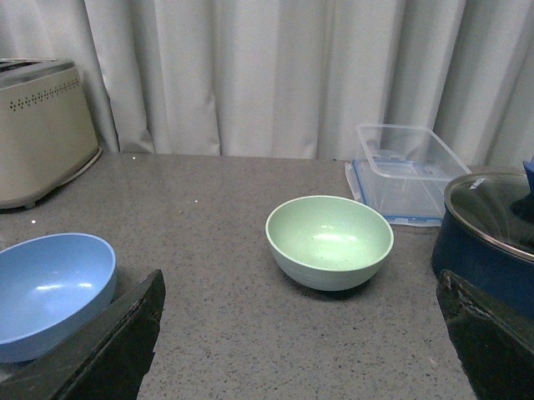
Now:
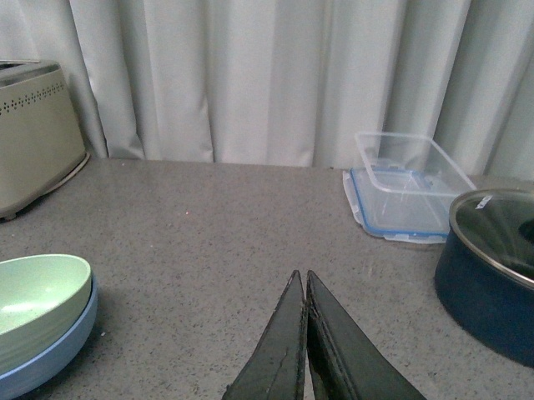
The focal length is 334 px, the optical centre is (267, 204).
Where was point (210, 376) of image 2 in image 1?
[221, 342]
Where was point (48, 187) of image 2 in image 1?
[64, 179]
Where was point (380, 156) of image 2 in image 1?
[381, 147]
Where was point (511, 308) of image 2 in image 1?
[501, 278]
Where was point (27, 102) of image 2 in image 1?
[46, 97]
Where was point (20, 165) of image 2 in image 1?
[39, 156]
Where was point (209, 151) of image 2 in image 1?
[216, 144]
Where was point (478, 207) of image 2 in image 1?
[471, 187]
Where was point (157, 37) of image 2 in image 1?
[167, 35]
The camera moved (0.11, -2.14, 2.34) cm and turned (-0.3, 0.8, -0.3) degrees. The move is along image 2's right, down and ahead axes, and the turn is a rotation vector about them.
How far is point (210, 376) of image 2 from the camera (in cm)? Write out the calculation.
Same point in image 1: (221, 342)
Lens distortion: small
Corrected for the turn = (221, 342) rotated by (0.3, -0.8, 0.3) degrees = (216, 340)
Shift in y = 340 - 376 = -36 px
Pixels from centre = 340 - 204 = 136 px
Depth = (focal length * move down - pixels from centre * move ahead) / shift = (334 * (-2.14) - 136 * 2.34) / (-36) = (-714.76 - 318.24) / (-36) = -1033 / (-36) = 28.7 cm
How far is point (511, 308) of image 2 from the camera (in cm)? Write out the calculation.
Same point in image 1: (501, 278)
Lens distortion: small
Corrected for the turn = (501, 278) rotated by (0.3, -0.8, 0.3) degrees = (493, 277)
Shift in y = 277 - 308 = -31 px
Pixels from centre = 277 - 204 = 73 px
Depth = (focal length * move down - pixels from centre * move ahead) / shift = (334 * (-2.14) - 73 * 2.34) / (-31) = (-714.76 - 170.82) / (-31) = -885.58 / (-31) = 28.6 cm
